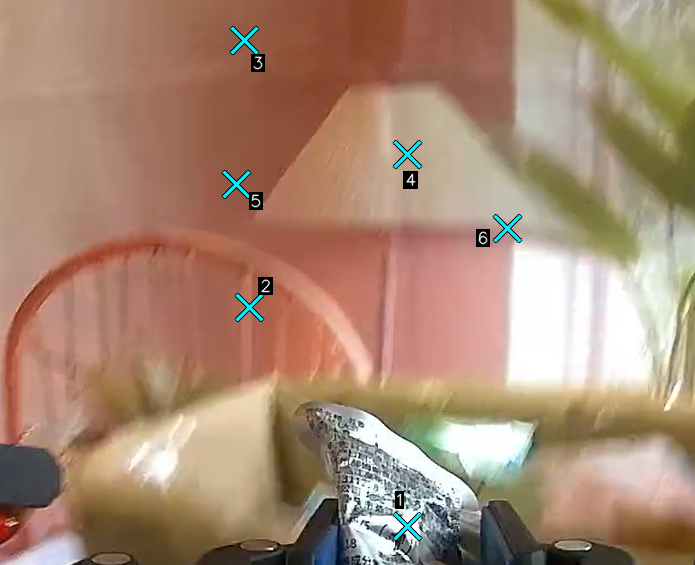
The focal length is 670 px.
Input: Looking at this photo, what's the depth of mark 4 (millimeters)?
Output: 566 mm or so.
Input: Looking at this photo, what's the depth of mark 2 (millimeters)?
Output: 601 mm, roughly.
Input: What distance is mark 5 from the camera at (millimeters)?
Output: Somewhere near 590 mm.
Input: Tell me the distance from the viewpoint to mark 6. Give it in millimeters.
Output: It's about 562 mm away.
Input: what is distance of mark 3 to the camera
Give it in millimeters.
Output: It's roughly 577 mm from the lens.
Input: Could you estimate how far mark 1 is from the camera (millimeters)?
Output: I'd estimate 124 mm.
